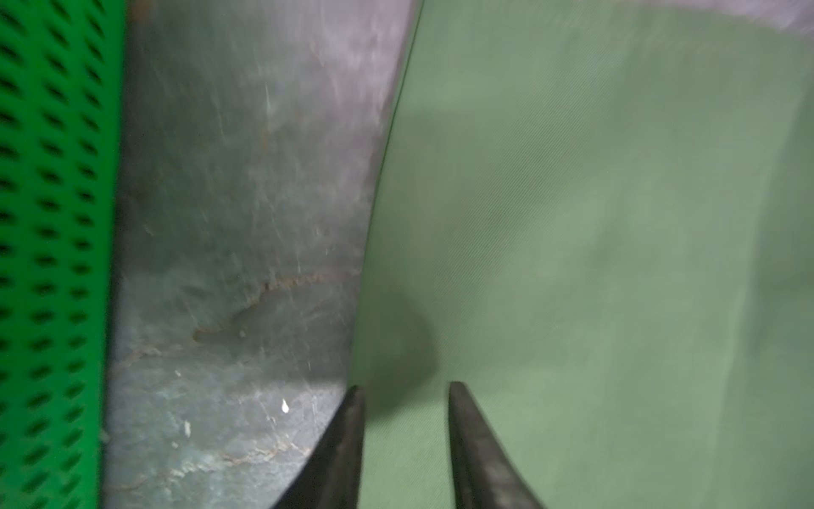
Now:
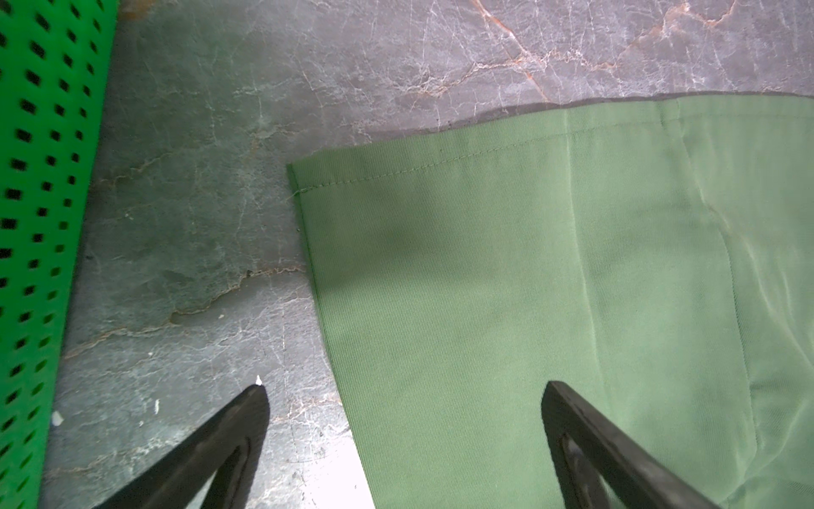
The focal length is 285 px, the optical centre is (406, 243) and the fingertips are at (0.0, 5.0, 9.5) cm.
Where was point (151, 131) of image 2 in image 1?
[162, 138]
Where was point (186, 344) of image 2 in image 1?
[211, 364]
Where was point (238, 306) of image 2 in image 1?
[259, 322]
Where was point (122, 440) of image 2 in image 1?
[160, 462]
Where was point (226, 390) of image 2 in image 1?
[253, 415]
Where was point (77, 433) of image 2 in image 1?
[121, 451]
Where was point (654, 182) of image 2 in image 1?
out of view
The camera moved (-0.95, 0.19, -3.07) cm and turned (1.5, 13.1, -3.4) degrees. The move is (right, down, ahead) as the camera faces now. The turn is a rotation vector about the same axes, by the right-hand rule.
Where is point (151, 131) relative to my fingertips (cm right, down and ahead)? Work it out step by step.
In image 1: (162, 138)
Lens distortion: small
With the camera's turn undone = (162, 138) rotated by (-1.5, -13.1, 3.4) degrees = (32, 99)
Disparity in x = 32 - 151 = -119 px
Pixels from centre = 32 - 406 = -374 px
Depth = (focal length * move right - pixels from centre * move ahead) / disparity = (285 * (-0.95) - (-374) * (-3.07)) / (-119) = (-270.75 - 1148.18) / (-119) = -1418.93 / (-119) = 11.9 cm
Right of the camera: about -10.7 cm
Down from the camera: about -4.4 cm
Offset = (right, down, depth) - fingertips = (-10.7, -4.4, 11.9) - (0.0, 5.0, 9.5) = (-10.7, -9.4, 2.4) cm
If I closed now, would that point be between the fingertips? no
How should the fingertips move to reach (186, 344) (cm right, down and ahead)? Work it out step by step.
In image 1: (211, 364)
Lens distortion: small
With the camera's turn undone = (211, 364) rotated by (-1.5, -13.1, 3.4) degrees = (82, 385)
Disparity in x = 82 - 186 = -104 px
Pixels from centre = 82 - 406 = -324 px
Depth = (focal length * move right - pixels from centre * move ahead) / disparity = (285 * (-0.95) - (-324) * (-3.07)) / (-104) = (-270.75 - 994.68) / (-104) = -1265.43 / (-104) = 12.2 cm
Right of the camera: about -9.4 cm
Down from the camera: about 4.1 cm
Offset = (right, down, depth) - fingertips = (-9.4, 4.1, 12.2) - (0.0, 5.0, 9.5) = (-9.4, -0.9, 2.7) cm
If I closed now, would that point be between the fingertips? no
